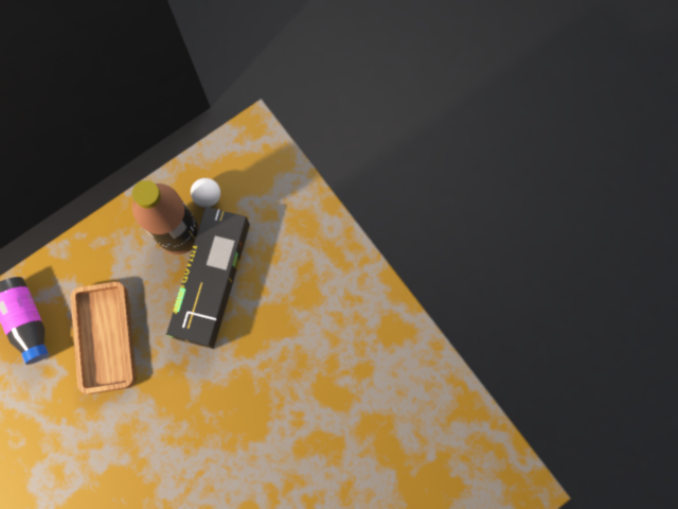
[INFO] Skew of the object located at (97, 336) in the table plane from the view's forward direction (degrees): 8°
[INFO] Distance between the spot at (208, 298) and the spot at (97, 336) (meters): 0.160 m
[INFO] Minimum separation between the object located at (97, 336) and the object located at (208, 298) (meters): 0.053 m
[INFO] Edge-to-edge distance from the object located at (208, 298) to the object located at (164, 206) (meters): 0.005 m
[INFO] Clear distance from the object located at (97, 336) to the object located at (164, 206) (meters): 0.071 m
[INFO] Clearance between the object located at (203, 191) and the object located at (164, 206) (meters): 0.015 m
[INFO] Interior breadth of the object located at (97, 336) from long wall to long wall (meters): 0.058 m
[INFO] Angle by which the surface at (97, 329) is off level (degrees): 0°
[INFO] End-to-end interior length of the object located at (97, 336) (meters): 0.127 m
